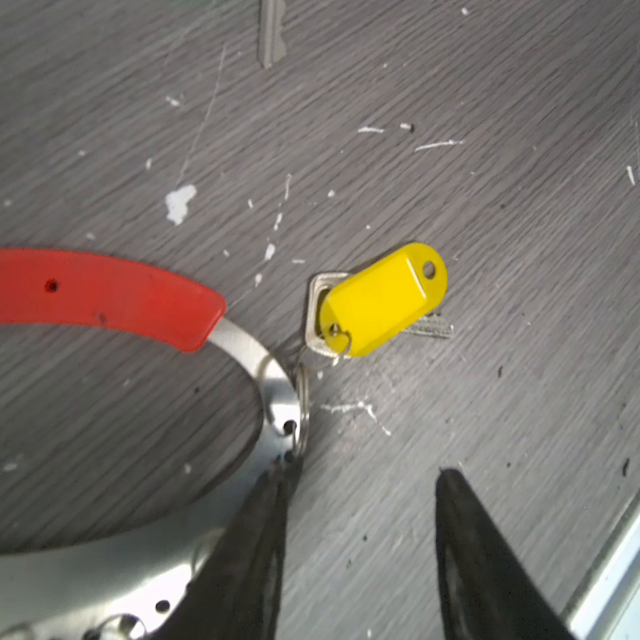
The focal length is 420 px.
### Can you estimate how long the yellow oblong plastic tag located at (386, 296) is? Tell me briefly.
Taking its longest dimension, the yellow oblong plastic tag located at (386, 296) measures about 4.9 cm.

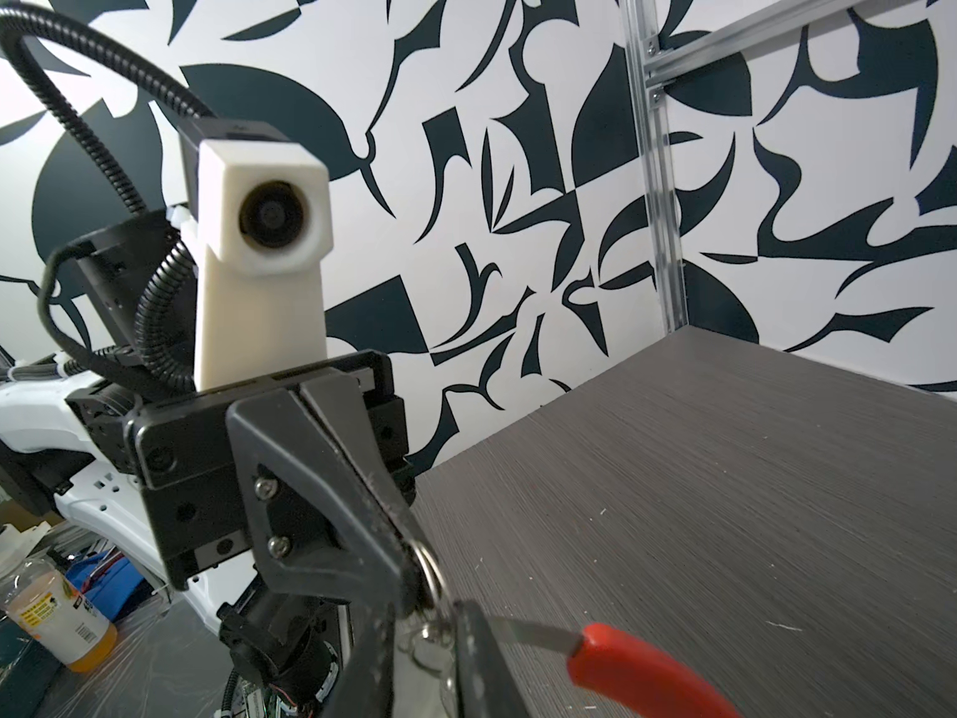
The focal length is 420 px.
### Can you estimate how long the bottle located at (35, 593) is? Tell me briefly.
Taking its longest dimension, the bottle located at (35, 593) measures about 17.4 cm.

